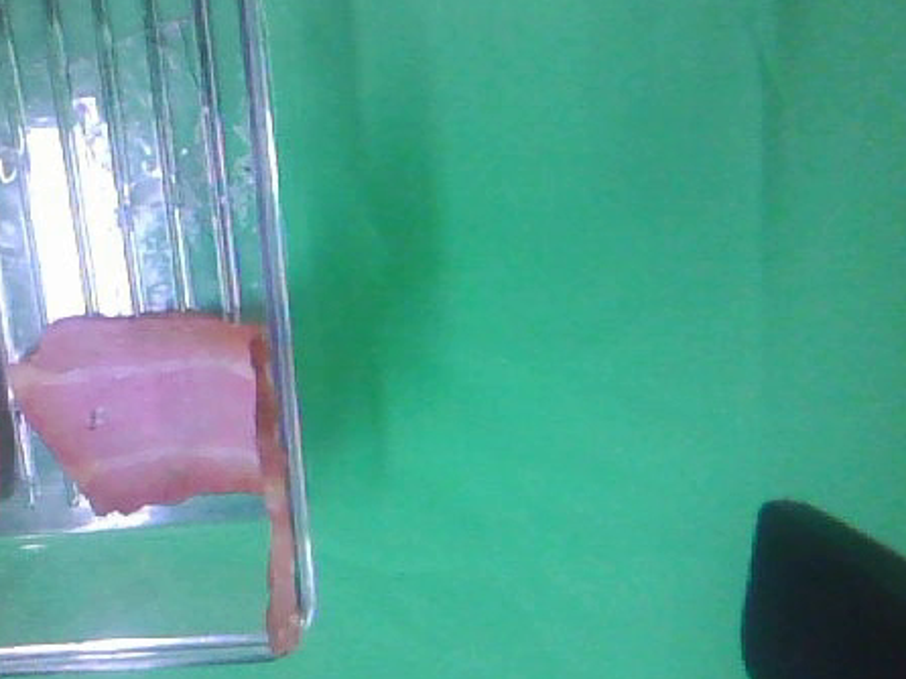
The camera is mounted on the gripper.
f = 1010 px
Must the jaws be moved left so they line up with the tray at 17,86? yes
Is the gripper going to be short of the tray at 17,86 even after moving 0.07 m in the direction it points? yes
